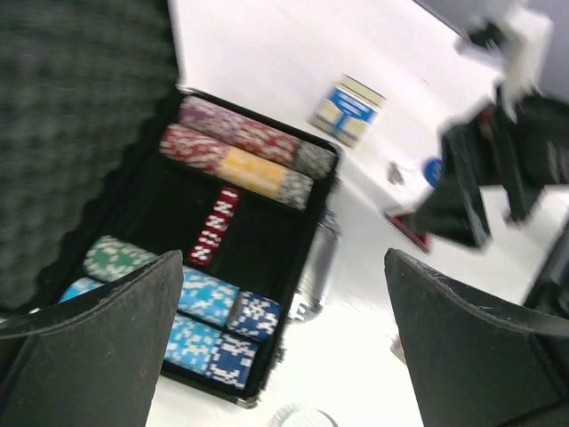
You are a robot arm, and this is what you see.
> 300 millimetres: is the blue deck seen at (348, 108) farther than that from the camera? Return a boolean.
True
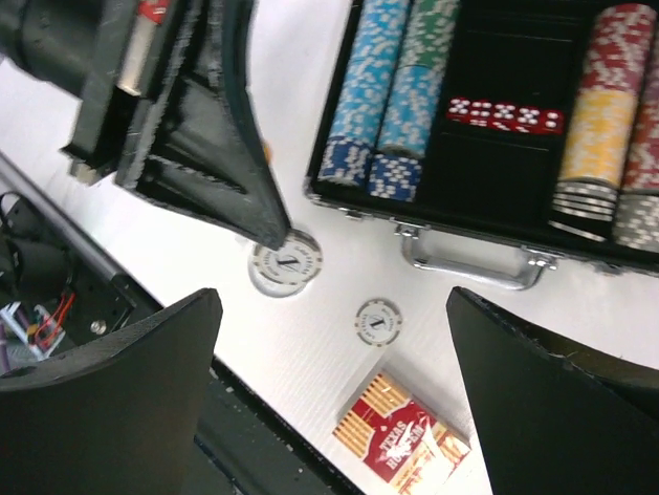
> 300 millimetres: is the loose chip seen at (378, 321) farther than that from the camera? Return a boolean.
True
